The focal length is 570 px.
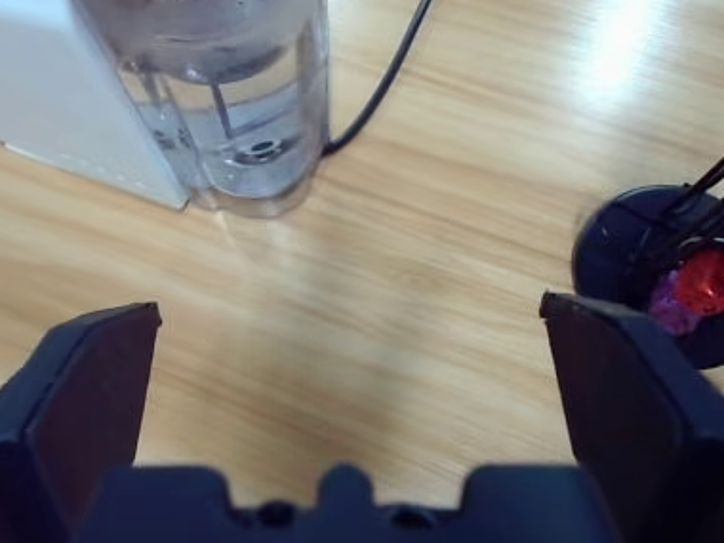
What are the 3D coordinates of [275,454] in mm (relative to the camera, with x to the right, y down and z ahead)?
(-46, 98, 293)

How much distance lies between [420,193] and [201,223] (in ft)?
0.44

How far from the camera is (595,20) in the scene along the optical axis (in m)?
0.40

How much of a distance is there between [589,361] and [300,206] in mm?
263

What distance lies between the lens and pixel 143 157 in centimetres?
29.1

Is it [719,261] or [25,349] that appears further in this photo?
[25,349]

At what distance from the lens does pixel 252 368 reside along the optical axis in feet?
1.02

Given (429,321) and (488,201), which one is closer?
(429,321)

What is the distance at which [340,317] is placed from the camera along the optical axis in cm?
32.2

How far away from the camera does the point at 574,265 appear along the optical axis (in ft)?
1.09

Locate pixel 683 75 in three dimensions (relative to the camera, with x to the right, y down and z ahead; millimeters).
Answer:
(206, -125, 385)

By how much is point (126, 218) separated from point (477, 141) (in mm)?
220

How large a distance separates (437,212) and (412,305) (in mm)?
61

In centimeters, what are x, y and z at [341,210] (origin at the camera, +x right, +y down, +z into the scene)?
(-1.2, -3.6, 34.7)

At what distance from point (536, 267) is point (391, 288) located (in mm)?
85

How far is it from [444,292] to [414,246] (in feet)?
0.11

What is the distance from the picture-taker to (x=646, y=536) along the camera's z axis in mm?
81

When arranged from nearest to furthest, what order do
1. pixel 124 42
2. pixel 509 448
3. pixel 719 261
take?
pixel 124 42 < pixel 719 261 < pixel 509 448

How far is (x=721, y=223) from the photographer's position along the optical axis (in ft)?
0.82

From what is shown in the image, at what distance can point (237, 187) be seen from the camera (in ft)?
1.02

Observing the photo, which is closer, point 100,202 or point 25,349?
point 25,349

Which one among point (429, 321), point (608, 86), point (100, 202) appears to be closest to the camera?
point (429, 321)

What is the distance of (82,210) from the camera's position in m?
0.34
